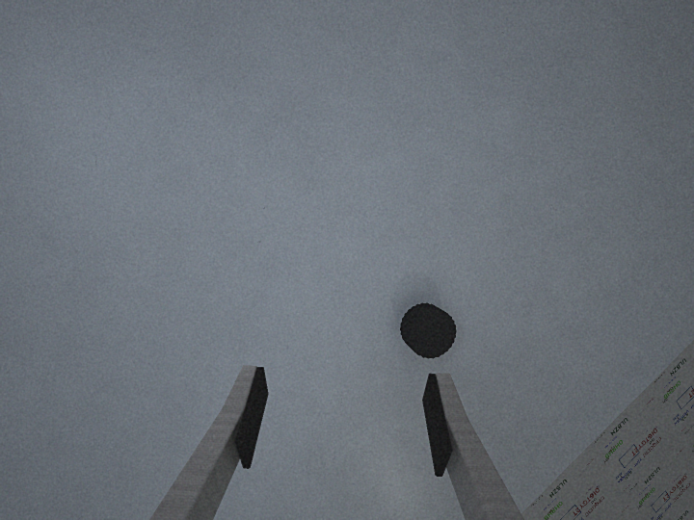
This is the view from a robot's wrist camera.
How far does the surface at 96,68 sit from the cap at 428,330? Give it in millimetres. 254 mm
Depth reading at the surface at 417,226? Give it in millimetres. 247 mm
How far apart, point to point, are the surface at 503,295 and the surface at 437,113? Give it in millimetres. 148 mm
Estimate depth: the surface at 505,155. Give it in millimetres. 254 mm
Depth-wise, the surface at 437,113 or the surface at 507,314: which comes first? the surface at 437,113
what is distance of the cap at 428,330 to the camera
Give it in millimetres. 242 mm
